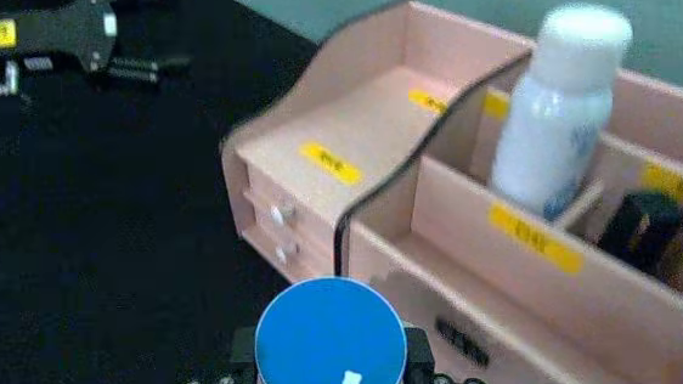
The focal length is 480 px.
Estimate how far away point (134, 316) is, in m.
0.33
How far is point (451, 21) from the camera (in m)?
0.35
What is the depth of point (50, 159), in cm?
46.1
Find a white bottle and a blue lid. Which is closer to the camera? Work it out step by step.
White bottle: pixel (563, 96), depth ≈ 20.9 cm
Blue lid: pixel (331, 337), depth ≈ 14.8 cm
Compare the depths: 14.8 < 20.9
Answer: blue lid
